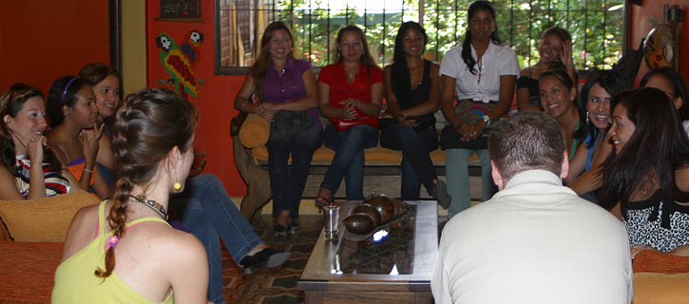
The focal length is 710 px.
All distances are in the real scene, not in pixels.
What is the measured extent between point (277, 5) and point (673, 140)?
12.6ft

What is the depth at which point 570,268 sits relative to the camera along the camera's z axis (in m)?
1.39

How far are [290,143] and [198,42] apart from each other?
1.41 meters

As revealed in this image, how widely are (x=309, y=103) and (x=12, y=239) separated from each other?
2682mm

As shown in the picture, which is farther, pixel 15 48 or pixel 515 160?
pixel 15 48

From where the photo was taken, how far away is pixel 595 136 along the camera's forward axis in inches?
140

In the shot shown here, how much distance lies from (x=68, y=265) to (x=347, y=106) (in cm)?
335

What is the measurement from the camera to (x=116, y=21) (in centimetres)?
508

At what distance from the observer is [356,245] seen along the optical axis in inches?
110

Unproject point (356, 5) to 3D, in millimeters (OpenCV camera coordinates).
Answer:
(100, -1194, 5754)

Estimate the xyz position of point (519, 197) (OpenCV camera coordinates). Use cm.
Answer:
(38, 10, 153)

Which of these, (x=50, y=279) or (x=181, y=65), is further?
(x=181, y=65)

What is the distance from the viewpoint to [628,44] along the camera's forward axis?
18.4 feet

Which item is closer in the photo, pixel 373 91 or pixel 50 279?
pixel 50 279

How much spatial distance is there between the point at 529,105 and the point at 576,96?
0.68 metres

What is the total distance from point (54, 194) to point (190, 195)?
569mm

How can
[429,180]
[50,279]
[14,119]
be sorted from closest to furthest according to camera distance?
[50,279] < [14,119] < [429,180]

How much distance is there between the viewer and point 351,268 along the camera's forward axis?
2.47 meters

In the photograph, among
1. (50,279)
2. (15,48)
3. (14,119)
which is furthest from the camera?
(15,48)

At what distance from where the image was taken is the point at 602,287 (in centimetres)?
140

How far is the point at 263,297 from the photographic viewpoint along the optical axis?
11.2 ft

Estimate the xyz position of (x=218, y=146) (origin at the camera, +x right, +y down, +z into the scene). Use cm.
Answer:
(-102, -4, 572)

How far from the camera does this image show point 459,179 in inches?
178
